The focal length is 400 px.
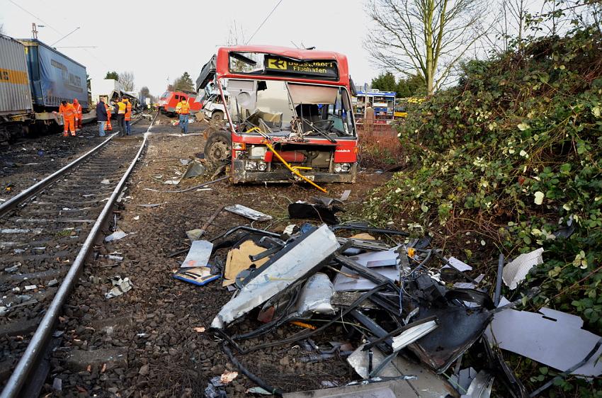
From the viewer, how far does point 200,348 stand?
3246 millimetres

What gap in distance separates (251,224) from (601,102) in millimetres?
4699

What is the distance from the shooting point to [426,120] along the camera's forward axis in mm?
6566

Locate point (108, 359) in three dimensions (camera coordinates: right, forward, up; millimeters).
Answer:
(-1473, 3049, -1229)

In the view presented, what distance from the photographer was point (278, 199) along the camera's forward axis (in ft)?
26.2

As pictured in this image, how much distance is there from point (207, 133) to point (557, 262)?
13713 mm

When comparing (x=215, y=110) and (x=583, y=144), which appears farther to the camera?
(x=215, y=110)

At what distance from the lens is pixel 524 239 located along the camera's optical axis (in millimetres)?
3865

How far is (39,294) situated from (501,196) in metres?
5.04

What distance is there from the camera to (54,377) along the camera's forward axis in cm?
286

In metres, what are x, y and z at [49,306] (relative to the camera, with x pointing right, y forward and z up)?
(-2.35, 3.71, -1.00)

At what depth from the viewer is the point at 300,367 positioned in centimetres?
309

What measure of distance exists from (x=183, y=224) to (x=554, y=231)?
5.00 meters

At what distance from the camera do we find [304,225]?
17.0ft

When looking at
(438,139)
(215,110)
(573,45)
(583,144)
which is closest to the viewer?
(583,144)

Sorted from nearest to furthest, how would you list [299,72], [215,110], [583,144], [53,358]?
1. [53,358]
2. [583,144]
3. [299,72]
4. [215,110]

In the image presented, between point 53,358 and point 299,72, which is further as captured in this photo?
point 299,72

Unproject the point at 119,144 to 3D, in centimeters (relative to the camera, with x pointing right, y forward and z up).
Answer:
(-768, 1683, 232)

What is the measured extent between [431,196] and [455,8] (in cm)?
1726

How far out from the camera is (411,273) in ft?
13.1

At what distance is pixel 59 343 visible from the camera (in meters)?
3.24

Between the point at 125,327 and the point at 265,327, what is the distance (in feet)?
4.08

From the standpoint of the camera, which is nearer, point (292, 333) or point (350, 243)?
point (292, 333)
